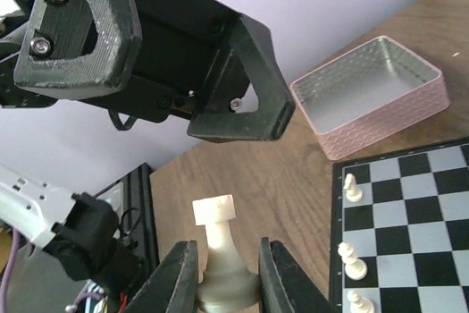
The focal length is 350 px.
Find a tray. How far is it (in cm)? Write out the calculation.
Pixel: (378, 89)
Opposite edges: (309, 123), (429, 63)
Span in the image = √((429 − 309)² + (123 − 63)²) = 134 px
Actual span ≈ 18.9 cm
Depth = focal length × actual span ÷ span in the image = 350 × 18.9 ÷ 134 = 49.4 cm
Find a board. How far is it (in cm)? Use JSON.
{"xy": [427, 228], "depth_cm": 32.8}
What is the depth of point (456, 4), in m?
0.614
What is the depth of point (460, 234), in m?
0.308
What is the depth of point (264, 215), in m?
0.472
